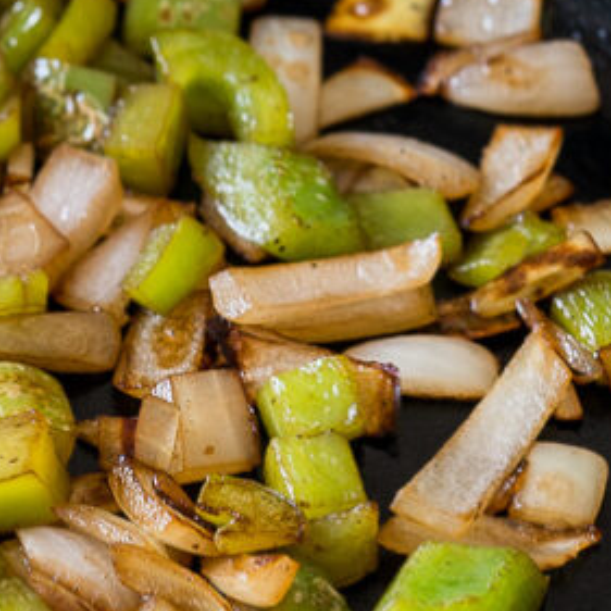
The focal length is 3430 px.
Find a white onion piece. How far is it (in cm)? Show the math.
Pixel: (488, 442)
Opposite edges: (425, 522), (557, 351)
Size in the image = sqrt((557 - 425)^2 + (522 - 351)^2) = 216 px
True size: about 3.0 cm
Distance from the camera = focal length * true size / size in the image = 3430 * 3.0 / 216 = 47.6 cm
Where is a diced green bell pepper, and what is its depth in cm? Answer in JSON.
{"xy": [457, 601], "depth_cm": 44.4}
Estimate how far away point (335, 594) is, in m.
0.452
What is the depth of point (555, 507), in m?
0.464
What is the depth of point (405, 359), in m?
0.481
